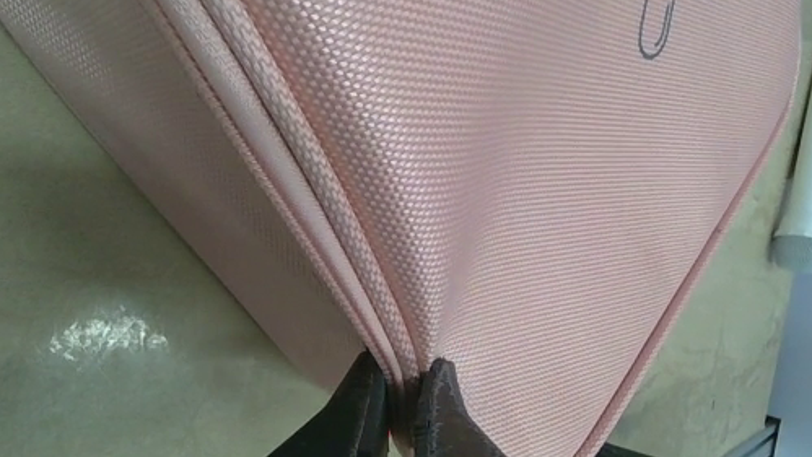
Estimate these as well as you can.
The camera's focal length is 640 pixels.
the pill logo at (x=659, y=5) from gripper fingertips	122mm
